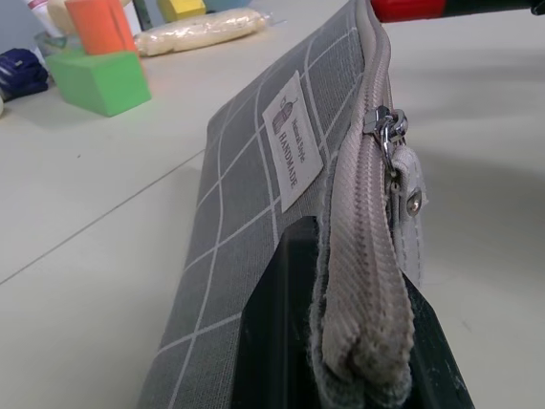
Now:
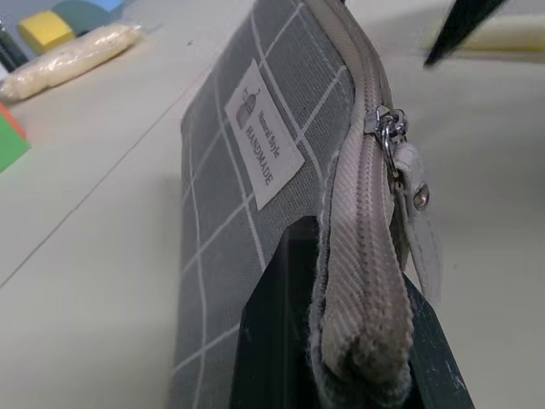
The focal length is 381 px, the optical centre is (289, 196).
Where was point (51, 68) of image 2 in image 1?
[181, 34]
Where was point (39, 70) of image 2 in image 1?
[171, 33]
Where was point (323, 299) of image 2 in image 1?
on the gripper
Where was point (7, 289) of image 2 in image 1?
[119, 211]
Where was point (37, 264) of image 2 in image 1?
[149, 197]
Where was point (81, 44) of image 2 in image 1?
[213, 19]
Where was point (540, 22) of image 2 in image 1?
out of view
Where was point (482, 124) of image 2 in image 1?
out of view
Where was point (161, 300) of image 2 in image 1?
hidden
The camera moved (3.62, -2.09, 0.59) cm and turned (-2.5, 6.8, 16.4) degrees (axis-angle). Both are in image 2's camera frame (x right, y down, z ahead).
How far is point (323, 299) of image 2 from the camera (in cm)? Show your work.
In image 1: it moves with the camera, so can't triangulate
Depth by eye ≈ 6.2 cm
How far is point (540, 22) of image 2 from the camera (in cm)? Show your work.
In image 1: out of view, so can't triangulate
Depth by eye ≈ 24.6 cm
